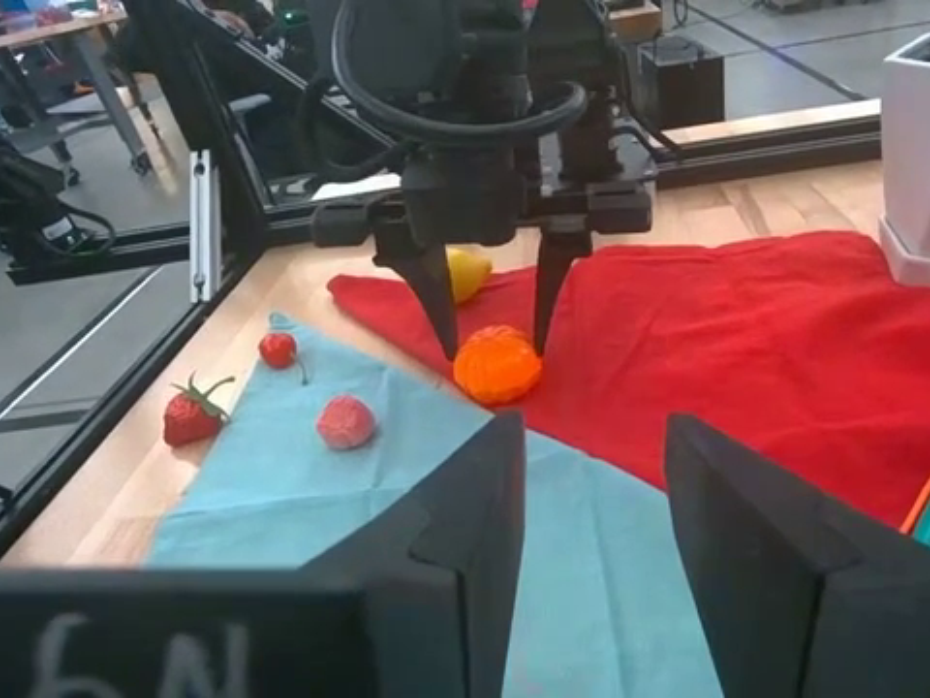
Query: Is the orange near [496, 367] too wide to fit in a gripper that opens to 30 mm?
A) No B) Yes
Result: B) Yes
Query: Tell me which way the red cloth near [764, 336] should move sideways to be centred in the frame.
A) right B) left
Result: B) left
Query: With the red cloth near [764, 336] as reference, pick right or left: where is the orange near [496, 367] in the image?
A) left B) right
Result: A) left
Query: Which direction, right or left, would a robot push the lemon to get it to the red cloth near [764, 336]?
A) right B) left
Result: A) right
